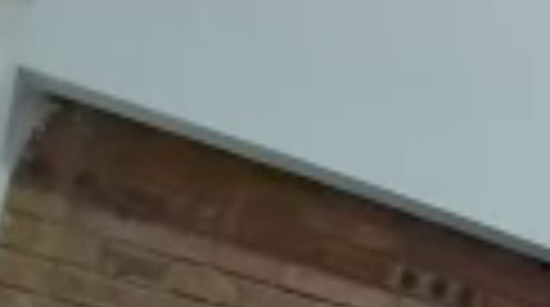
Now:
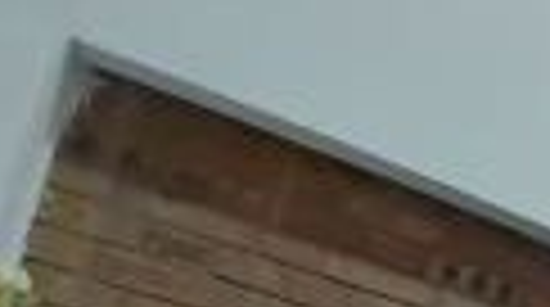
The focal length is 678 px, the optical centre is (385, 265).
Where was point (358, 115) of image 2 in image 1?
[304, 127]
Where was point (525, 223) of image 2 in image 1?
[480, 227]
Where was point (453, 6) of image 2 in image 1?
[399, 15]
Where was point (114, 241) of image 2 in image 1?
[71, 260]
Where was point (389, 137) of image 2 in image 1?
[337, 148]
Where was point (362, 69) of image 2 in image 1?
[308, 82]
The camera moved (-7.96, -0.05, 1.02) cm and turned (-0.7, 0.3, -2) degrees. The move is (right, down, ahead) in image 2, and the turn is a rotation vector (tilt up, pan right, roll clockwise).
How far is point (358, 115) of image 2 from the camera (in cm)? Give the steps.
In image 1: (304, 127)
Lens distortion: small
Without the rotation = (304, 127) rotated by (0.7, -0.3, 2) degrees = (305, 115)
Parallax in x = 305 − 358 = -53 px
Pixels from centre = 305 − 385 = -80 px
Depth = (focal length × move right − pixels from centre × move ahead) ÷ parallax = (678 × (-7.96) − (-80) × 1.02) ÷ (-53) = (-5396.88 − (-81.6)) ÷ (-53) = -5315.28 ÷ (-53) = 100.3 cm
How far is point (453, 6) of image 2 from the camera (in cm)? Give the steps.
In image 1: (399, 15)
Lens distortion: too large to triangulate
Depth by eye ≈ 107.9 cm
